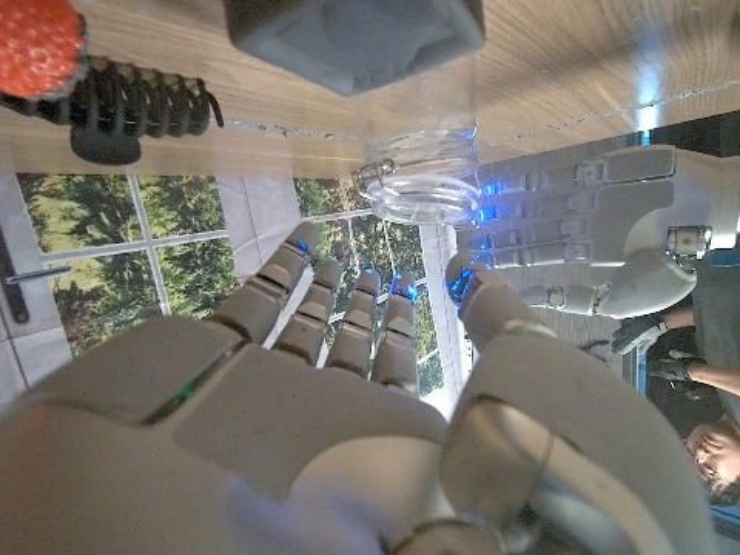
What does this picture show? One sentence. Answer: A wrist camera view of a robot hand reaching toward a glass jar on a wood-look table, with a second robot hand on the other side.
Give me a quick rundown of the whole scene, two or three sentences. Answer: Two grey robot hands with blue lights on their fingers are near a wood-look table, and the view looks upside down. On the table are a clear glass jar, a dark grey blocky object, a black claw clip and a red strawberry-like item. Behind them are window panes with greenery, and a person in dark clothing and gloves is at the right edge.
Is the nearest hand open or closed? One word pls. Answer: Open
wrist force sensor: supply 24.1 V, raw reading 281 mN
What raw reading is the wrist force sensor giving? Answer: The wrist force sensor's raw reading is 281 mN.
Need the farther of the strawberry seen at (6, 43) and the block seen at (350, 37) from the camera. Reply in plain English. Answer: I'd go with the strawberry.
